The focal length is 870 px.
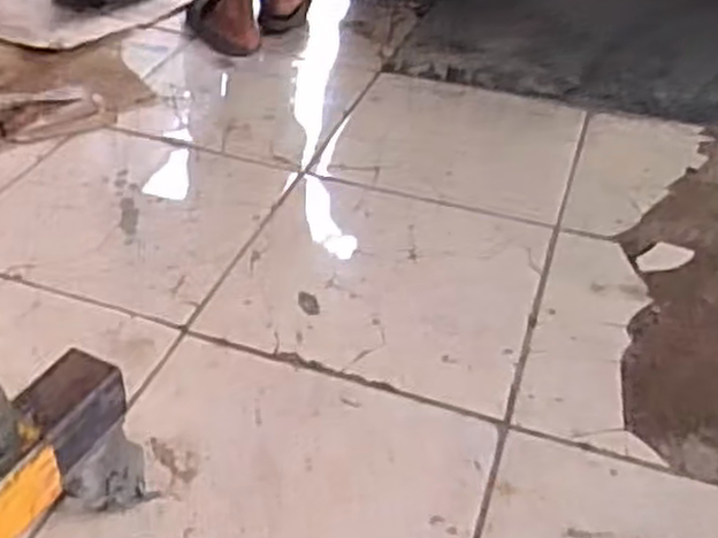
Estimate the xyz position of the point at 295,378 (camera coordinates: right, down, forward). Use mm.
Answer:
(-75, 124, 1008)

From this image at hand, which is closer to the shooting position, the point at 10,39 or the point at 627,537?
the point at 627,537

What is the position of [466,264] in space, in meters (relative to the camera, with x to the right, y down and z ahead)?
(0.147, -0.007, 1.216)

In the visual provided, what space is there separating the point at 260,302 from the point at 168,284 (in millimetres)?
129

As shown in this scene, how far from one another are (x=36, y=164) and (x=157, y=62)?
404 mm

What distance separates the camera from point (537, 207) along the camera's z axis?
1328 millimetres

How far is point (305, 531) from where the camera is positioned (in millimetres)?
860

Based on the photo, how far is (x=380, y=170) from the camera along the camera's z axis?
1394mm

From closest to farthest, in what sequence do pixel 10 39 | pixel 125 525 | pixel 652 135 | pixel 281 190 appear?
pixel 125 525
pixel 281 190
pixel 652 135
pixel 10 39

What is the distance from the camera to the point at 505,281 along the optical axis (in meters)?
1.192

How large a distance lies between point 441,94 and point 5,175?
0.772m

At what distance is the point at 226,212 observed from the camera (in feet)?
4.155

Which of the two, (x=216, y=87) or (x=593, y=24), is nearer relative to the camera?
(x=216, y=87)

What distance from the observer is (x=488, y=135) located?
150.0cm

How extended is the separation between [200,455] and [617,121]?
38.13 inches

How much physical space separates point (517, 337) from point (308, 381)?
0.896 feet

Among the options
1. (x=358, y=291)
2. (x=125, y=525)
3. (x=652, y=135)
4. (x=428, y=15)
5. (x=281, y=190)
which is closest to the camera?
(x=125, y=525)

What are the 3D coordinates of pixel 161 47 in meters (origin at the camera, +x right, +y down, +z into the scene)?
(-0.396, -0.443, 1.699)

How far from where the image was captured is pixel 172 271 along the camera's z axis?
45.86 inches

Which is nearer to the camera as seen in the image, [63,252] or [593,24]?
[63,252]

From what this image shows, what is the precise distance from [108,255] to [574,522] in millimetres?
682

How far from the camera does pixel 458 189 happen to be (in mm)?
1367

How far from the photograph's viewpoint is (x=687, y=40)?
1.749 meters
